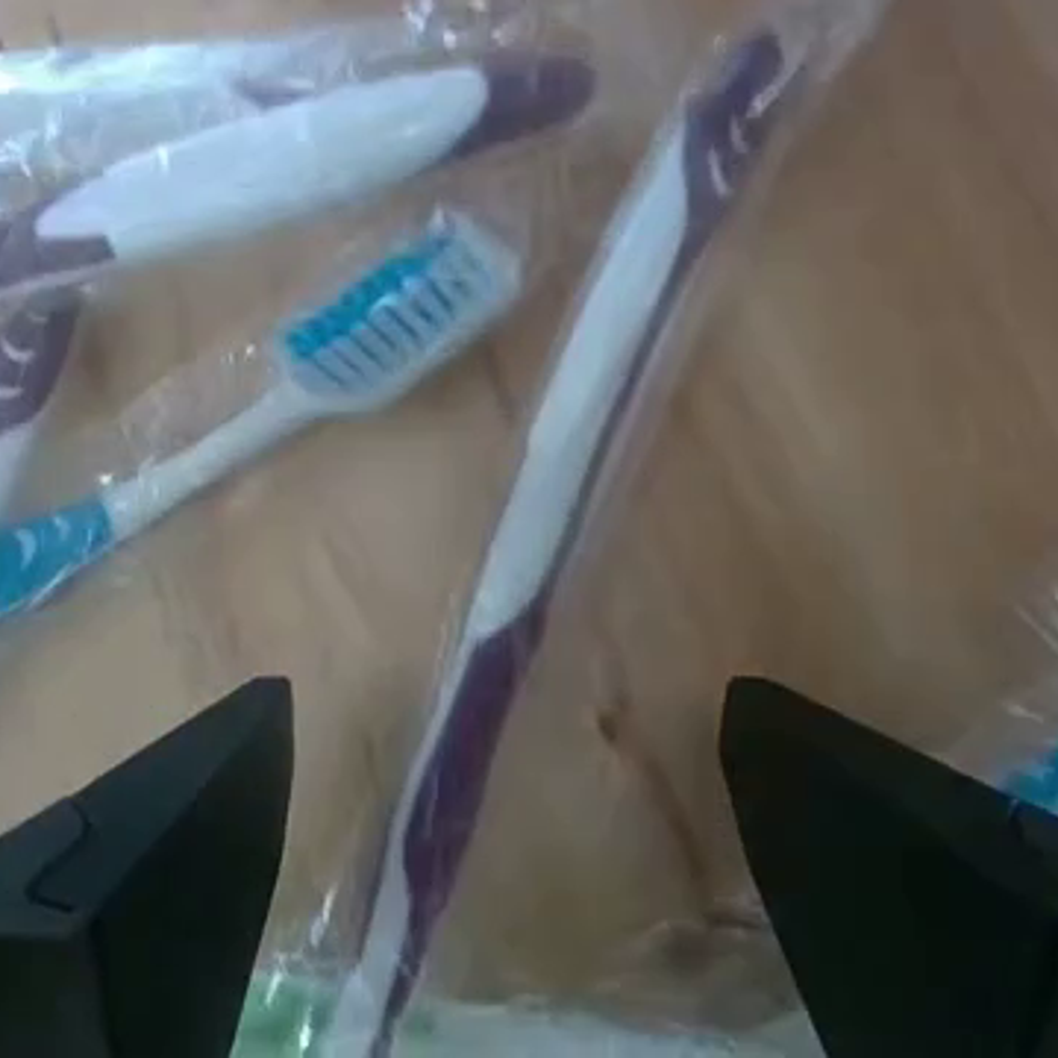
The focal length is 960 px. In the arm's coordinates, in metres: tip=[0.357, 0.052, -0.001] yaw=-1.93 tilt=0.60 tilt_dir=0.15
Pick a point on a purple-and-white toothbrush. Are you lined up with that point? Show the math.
Purple-and-white toothbrush: pixel (586, 468)
Going straight down, the gripper lands at: (526, 703)
Offset right in the picture ≈ 0.008 m
Offset up in the picture ≈ 0.028 m
Picture right, in the arm's axes = (cos(yaw), sin(yaw)) = (cos(-1.93), sin(-1.93)) = (-0.352, -0.936)
Picture up, in the arm's axes = (-sin(yaw), cos(yaw)) = (0.936, -0.352)
Move = offset right × picture right + offset up × picture up = 0.008 × (-0.352, -0.936) + 0.028 × (0.936, -0.352) = (0.023, -0.017) m
Target = tip + move = (0.357, 0.052) + (0.023, -0.017) = (0.380, 0.035) m
Distance to move = √(0.023² + (-0.017)²) = 0.029 m
Lined up (within 0.02 m)? 0.029 ≥ 0.02, so no
